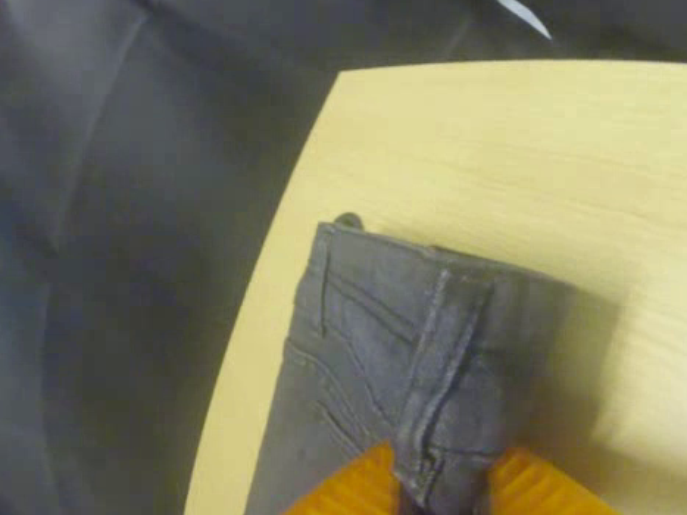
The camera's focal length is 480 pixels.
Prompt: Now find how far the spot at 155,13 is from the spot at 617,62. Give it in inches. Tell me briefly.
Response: Roughly 18.9 inches in a straight line.

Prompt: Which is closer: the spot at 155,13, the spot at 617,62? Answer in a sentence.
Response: The spot at 617,62 is closest.

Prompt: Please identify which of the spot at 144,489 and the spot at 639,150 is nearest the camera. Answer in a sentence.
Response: The spot at 639,150 is closer to the camera.

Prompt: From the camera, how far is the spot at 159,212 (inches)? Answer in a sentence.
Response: The depth is 20.1 inches.

